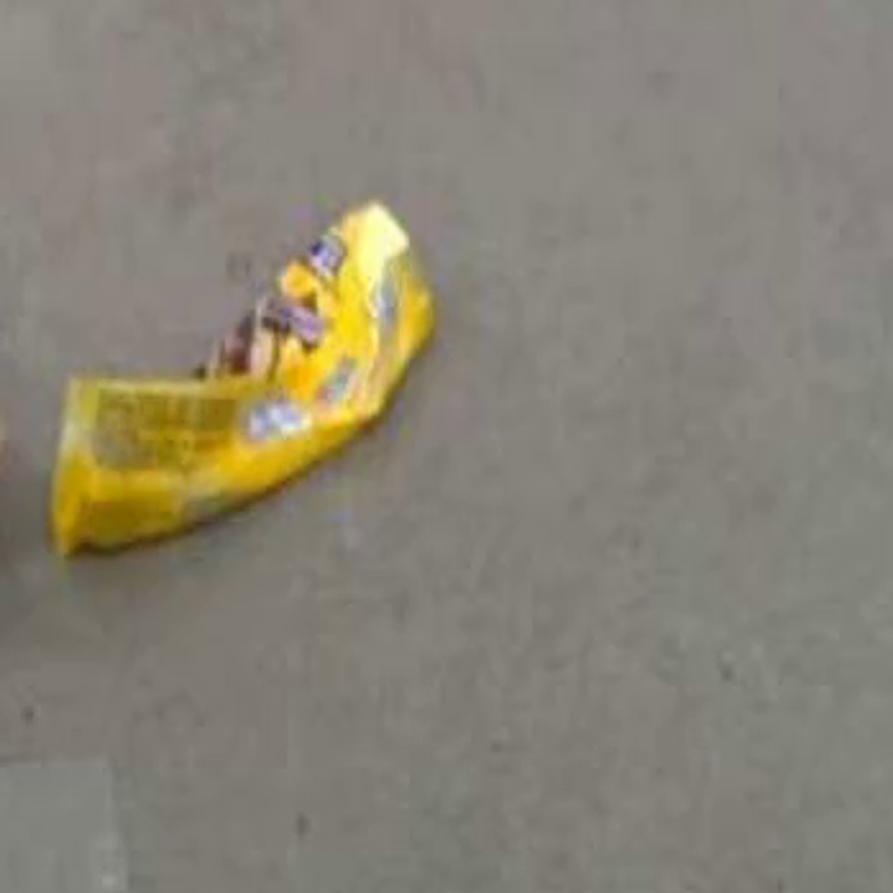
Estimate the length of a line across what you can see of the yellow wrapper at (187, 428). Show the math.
Real span ≈ 18.8 cm
Endpoints: (50, 512), (423, 284)
Span in the image = √((423 − 50)² + (512 − 284)²) = 437 px
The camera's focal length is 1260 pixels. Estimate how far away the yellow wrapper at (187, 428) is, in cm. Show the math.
Depth = focal length × real span ÷ span in the image = 1260 × 18.8 ÷ 437 = 54.2 cm
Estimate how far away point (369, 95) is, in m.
0.73
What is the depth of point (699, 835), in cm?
46.3
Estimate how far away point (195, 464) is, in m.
0.51
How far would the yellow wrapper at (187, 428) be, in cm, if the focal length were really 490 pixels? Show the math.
Depth = focal length × real span ÷ span in the image = 490 × 18.8 ÷ 437 = 21.1 cm
